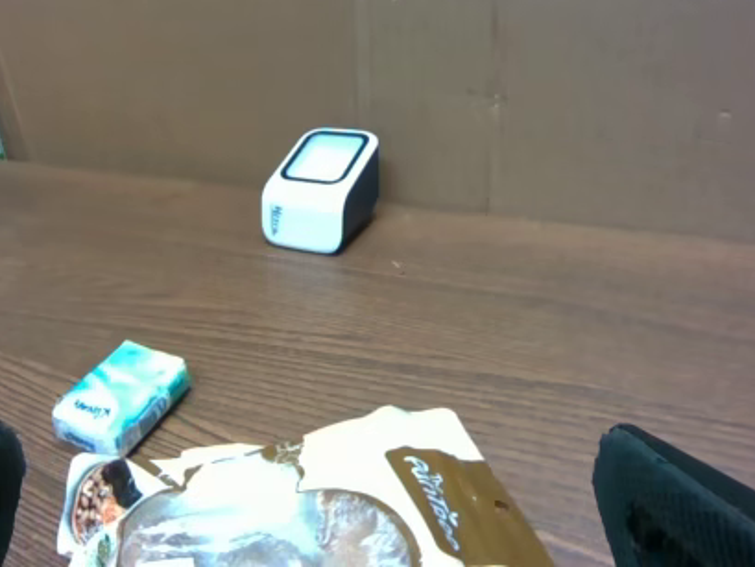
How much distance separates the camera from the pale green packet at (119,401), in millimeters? 359
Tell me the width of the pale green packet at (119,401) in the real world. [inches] 2.9
